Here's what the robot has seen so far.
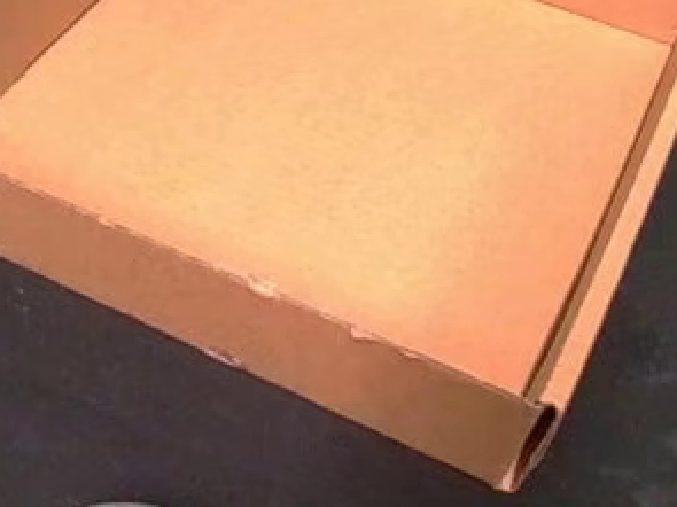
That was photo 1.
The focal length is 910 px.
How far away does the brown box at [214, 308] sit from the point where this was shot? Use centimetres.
Its depth is about 21.9 centimeters.
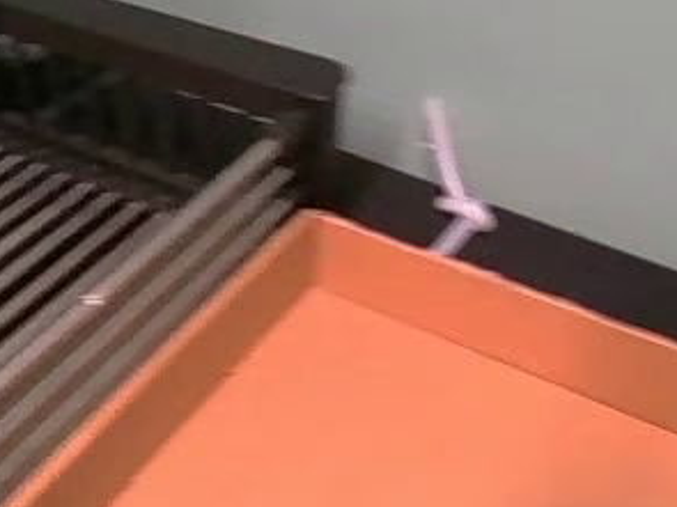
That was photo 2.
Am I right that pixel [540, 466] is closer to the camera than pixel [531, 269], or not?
Yes
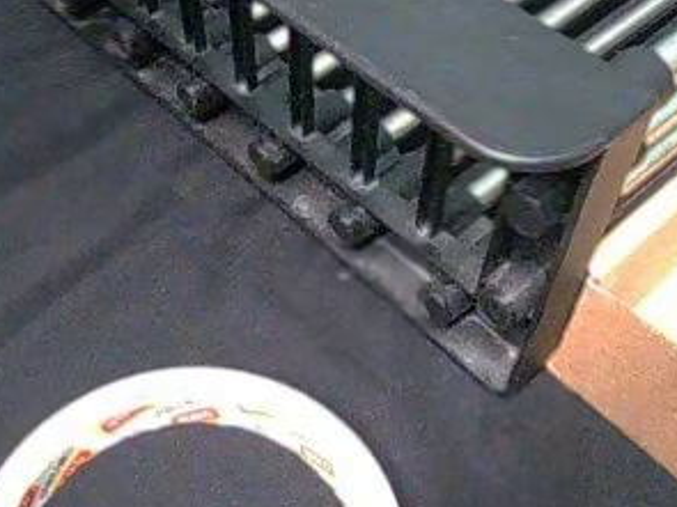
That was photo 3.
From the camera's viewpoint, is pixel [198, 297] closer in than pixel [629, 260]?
No
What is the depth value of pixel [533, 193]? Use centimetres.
Looks like 16.7 centimeters.
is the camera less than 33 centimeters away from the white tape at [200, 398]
Yes
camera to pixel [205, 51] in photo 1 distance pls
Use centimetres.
It's 31.5 centimeters away.
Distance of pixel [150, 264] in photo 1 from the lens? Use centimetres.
It's roughly 21.9 centimeters from the lens.
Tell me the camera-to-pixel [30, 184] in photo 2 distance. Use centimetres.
I'd estimate 45.1 centimeters.
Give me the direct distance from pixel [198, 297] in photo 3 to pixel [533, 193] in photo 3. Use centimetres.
9.8 centimeters or so.
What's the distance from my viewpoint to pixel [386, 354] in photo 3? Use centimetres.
Depth: 22.1 centimeters.
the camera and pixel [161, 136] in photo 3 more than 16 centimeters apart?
Yes
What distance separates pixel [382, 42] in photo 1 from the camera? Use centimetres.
It's about 32.6 centimeters away.
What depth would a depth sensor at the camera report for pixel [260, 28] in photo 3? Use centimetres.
28.0 centimeters from the camera.
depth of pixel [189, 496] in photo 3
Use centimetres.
Close to 19.6 centimeters.
